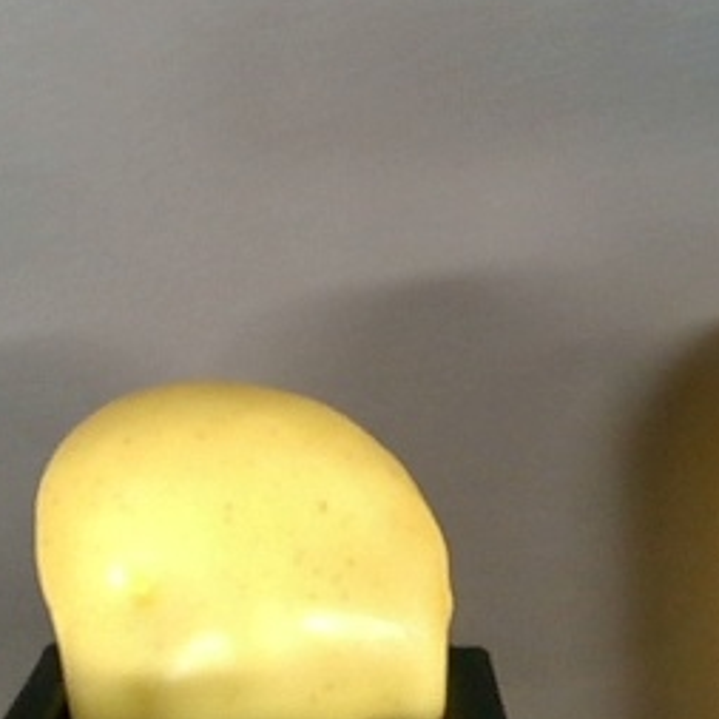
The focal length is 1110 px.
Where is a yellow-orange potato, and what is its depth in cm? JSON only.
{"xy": [245, 623], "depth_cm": 12.2}
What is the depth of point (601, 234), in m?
0.195
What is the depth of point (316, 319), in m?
0.196
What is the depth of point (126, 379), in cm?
19.8
